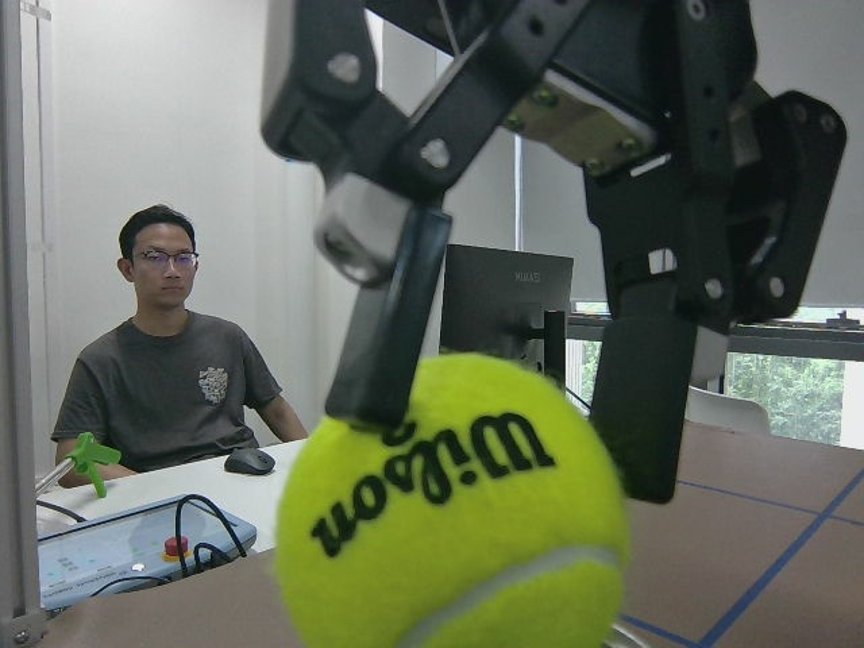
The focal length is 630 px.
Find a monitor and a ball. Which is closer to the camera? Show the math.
Monitor: at (505, 307), depth: about 115.6 cm
Ball: at (466, 525), depth: about 9.1 cm
Compare the depths: 9.1 < 115.6
Closer to the camera: ball
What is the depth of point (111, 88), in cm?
215.1
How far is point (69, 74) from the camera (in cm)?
205.2
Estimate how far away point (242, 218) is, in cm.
252.9
